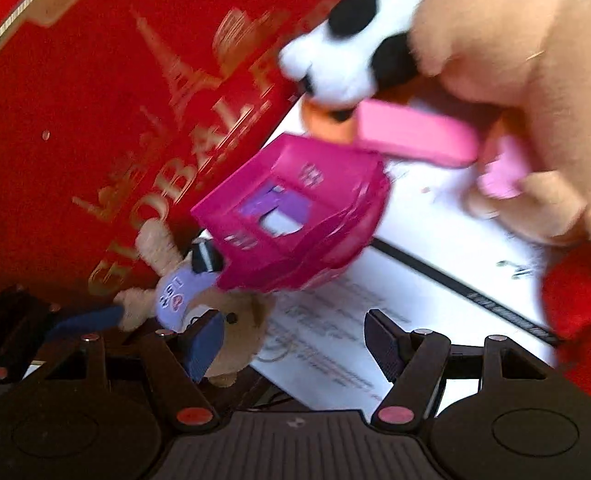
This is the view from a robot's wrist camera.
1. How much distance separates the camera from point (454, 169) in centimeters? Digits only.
23.2
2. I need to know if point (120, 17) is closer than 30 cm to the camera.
Yes.
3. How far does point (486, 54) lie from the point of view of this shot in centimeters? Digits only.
13.8
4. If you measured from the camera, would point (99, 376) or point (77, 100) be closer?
point (99, 376)
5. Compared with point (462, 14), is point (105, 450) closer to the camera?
Yes.
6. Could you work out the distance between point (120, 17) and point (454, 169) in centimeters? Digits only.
24.1
